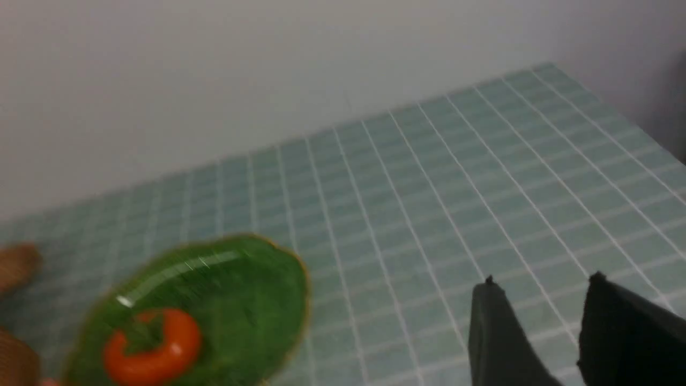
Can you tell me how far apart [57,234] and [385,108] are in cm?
50.5

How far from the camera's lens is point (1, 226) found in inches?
28.87

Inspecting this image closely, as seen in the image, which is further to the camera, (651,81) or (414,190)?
(651,81)

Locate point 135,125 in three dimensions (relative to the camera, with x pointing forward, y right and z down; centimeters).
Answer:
(66.6, -29.6, -10.4)

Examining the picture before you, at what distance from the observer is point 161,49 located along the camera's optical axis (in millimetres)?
601

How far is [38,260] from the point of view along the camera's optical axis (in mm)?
655

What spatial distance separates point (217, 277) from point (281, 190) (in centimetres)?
15.9

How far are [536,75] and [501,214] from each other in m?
0.275

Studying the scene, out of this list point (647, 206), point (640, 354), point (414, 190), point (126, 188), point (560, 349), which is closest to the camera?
point (640, 354)

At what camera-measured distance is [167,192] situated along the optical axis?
71.0 cm

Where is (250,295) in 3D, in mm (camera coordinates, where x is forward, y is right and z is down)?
(533, -112, 103)

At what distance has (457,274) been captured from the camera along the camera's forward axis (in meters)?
0.511

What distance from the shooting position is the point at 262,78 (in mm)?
659

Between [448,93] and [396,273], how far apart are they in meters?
0.336

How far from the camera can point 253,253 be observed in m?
0.554

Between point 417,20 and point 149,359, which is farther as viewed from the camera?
point 417,20

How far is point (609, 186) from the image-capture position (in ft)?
1.798

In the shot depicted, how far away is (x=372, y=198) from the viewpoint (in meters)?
0.617

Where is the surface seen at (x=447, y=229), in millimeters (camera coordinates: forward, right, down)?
(557, 108, 31)

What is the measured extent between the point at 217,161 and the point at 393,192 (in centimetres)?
28.7

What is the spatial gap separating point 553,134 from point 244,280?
42.5 cm

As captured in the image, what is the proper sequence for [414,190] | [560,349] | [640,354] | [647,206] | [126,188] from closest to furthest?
[640,354] → [560,349] → [647,206] → [414,190] → [126,188]

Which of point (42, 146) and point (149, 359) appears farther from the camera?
point (42, 146)
